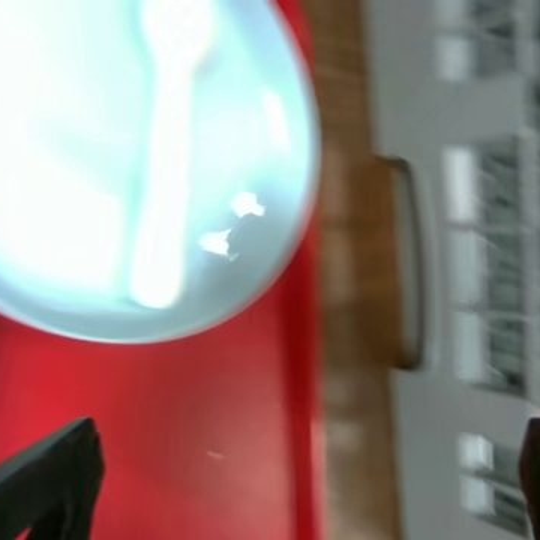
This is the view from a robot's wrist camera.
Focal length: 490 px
In the pointing direction, the distance still to close between the jaws and the white spoon @ (162, 263) is 13 cm.
In the photo, the white spoon @ (162, 263) is found to the left of the gripper.
